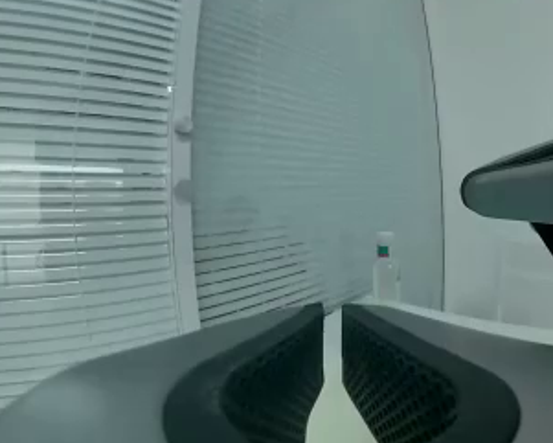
nearer of pixel (x=384, y=280) and pixel (x=520, y=193): pixel (x=520, y=193)
nearer of pixel (x=138, y=245) and pixel (x=436, y=90): pixel (x=138, y=245)
nearer of pixel (x=329, y=68) and pixel (x=184, y=162): pixel (x=184, y=162)
lens-to-pixel (x=149, y=265) distance: 45 centimetres
straight-line distance pixel (x=520, y=193) to pixel (x=384, y=280): 56 centimetres
line length pixel (x=138, y=245) to pixel (x=436, y=90): 120 centimetres
measured distance pixel (x=329, y=68) to pixel (x=149, y=265): 60 centimetres
